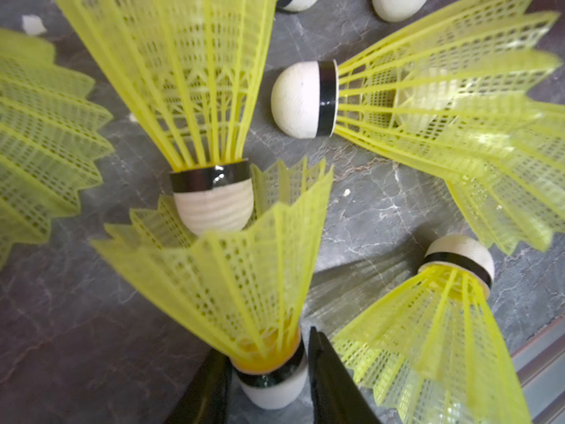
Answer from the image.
(1) Work out how far the spot at pixel 349,388 is from the camera's viewpoint.
A) 2.1 centimeters B) 6.7 centimeters C) 3.7 centimeters D) 1.1 centimeters
Solution: B
(2) Estimate how far from the lens the spot at pixel 292,62 is.
A) 4.3 centimeters B) 2.7 centimeters C) 6.9 centimeters D) 11.0 centimeters
Solution: D
(3) What depth would a depth sensor at the camera report for the spot at pixel 461,374?
A) 25.7 centimeters B) 13.4 centimeters C) 7.0 centimeters
Solution: C
(4) Work out how far the spot at pixel 110,123 is from the spot at pixel 28,184.
A) 1.2 centimeters B) 2.0 centimeters C) 3.3 centimeters
Solution: C
(5) Roughly how far is the spot at pixel 461,374 from the spot at pixel 266,358 in the actual scene?
A) 5.5 centimeters B) 2.5 centimeters
Solution: A
(6) Measure how far the spot at pixel 292,62 and the spot at pixel 349,388 are from each other.
A) 12.0 centimeters B) 24.3 centimeters
Solution: A
